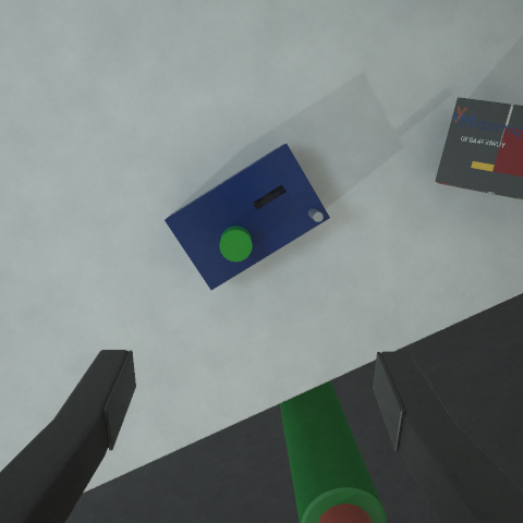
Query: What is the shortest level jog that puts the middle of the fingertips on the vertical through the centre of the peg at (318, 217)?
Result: 5.9 cm.
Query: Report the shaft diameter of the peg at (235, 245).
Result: 2.6 cm.
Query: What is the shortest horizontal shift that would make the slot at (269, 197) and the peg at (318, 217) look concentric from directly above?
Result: 3.9 cm.
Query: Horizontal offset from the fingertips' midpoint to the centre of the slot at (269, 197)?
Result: 2.9 cm.
